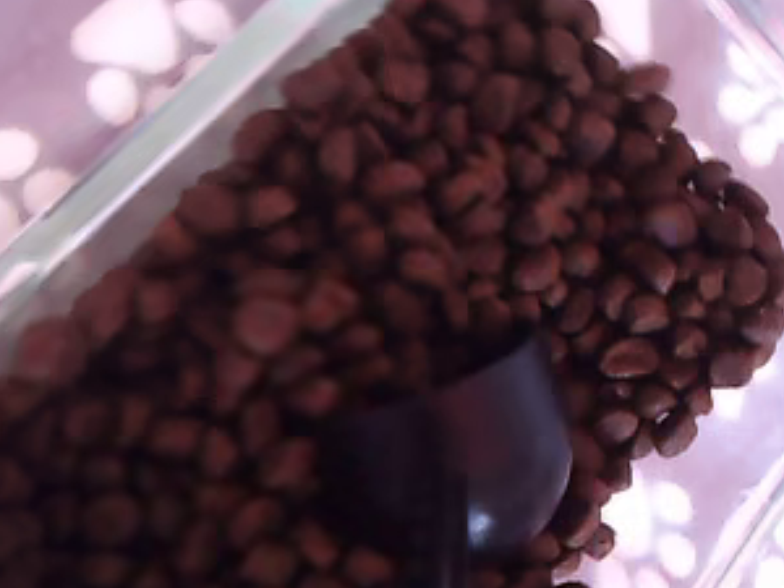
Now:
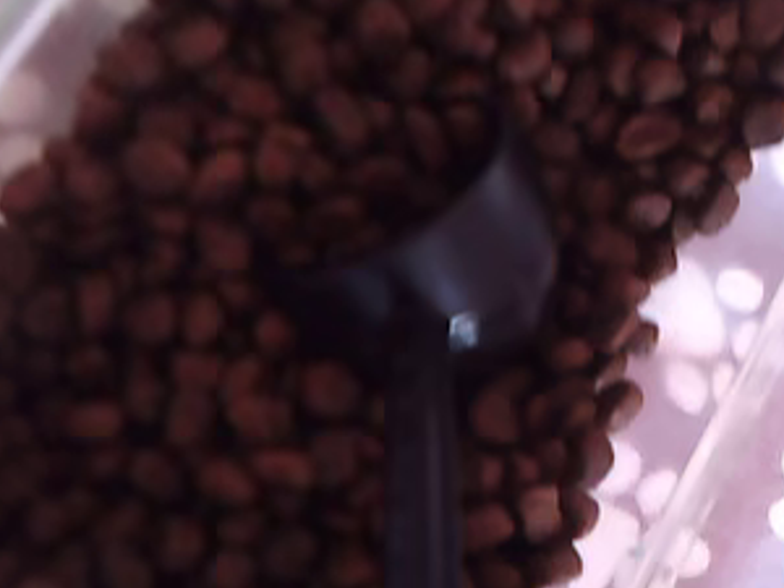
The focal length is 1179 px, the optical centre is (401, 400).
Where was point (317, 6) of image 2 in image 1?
[372, 197]
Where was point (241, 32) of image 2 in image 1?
[307, 205]
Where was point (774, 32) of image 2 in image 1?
[753, 296]
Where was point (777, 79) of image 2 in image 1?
[747, 334]
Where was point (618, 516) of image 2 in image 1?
out of view
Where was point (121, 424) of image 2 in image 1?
[133, 537]
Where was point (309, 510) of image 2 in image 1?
out of view
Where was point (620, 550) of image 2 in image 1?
out of view
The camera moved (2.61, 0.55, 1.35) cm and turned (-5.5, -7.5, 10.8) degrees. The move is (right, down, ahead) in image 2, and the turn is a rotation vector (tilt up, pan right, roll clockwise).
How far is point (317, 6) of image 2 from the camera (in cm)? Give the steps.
In image 1: (372, 197)
Lens distortion: small
Corrected for the turn = (372, 197) rotated by (5.5, 7.5, -10.8) degrees = (478, 72)
Disparity in x = 478 - 317 = 161 px
Pixels from centre = 478 - 401 = 77 px
Depth = (focal length · move right - pixels from centre · move ahead) / disparity = (1179 · 2.61 - 77 · 1.35) / 161 = (3077.19 - 103.95) / 161 = 2973.24 / 161 = 18.5 cm
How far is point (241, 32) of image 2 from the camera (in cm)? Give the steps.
In image 1: (307, 205)
Lens distortion: small
Corrected for the turn = (307, 205) rotated by (5.5, 7.5, -10.8) degrees = (414, 95)
Disparity in x = 414 - 241 = 173 px
Pixels from centre = 414 - 401 = 13 px
Depth = (focal length · move right - pixels from centre · move ahead) / disparity = (1179 · 2.61 - 13 · 1.35) / 173 = (3077.19 - 17.55) / 173 = 3059.64 / 173 = 17.7 cm
